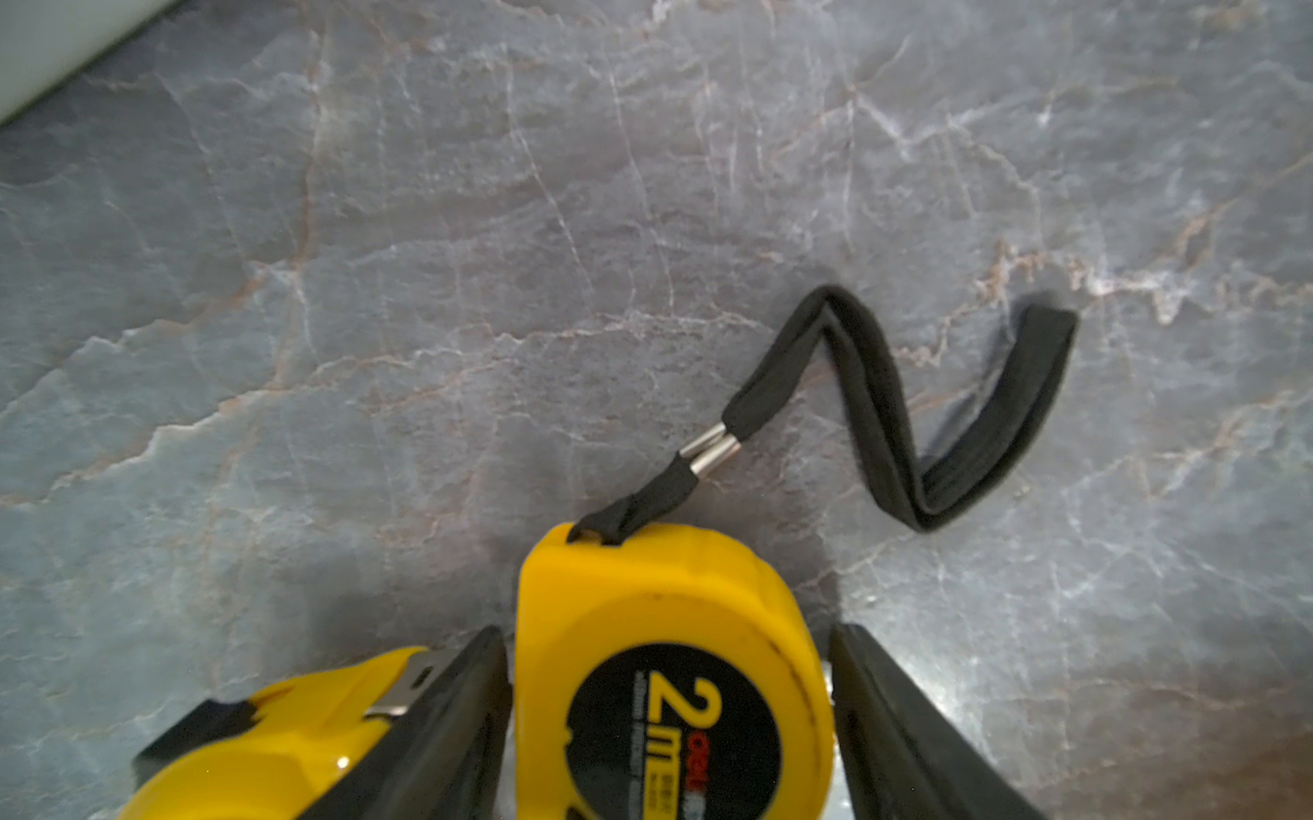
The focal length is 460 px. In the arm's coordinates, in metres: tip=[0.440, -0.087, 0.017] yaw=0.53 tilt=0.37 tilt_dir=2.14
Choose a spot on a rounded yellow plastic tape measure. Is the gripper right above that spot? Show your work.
Rounded yellow plastic tape measure: pixel (672, 702)
Where the gripper would land: (664, 657)
Error right in the picture ≈ 0.002 m
Error up in the picture ≈ 0.007 m (measured parallel to the ground, though from here the point appears below the landing spot)
Picture right, in the arm's axes = (cos(yaw), sin(yaw)) = (cos(0.53), sin(0.53)) = (0.863, 0.506)
Picture up, in the arm's axes = (-sin(yaw), cos(yaw)) = (-0.506, 0.863)
Move = error right × picture right + error up × picture up = 0.002 × (0.863, 0.506) + 0.007 × (-0.506, 0.863) = (-0.002, 0.007) m
Goal = tip + move = (0.440, -0.087) + (-0.002, 0.007) = (0.438, -0.080) m
Length of the move = √((-0.002)² + 0.007²) = 0.007 m
Lined up (within 0.02 m)? 0.007 < 0.02, so yes
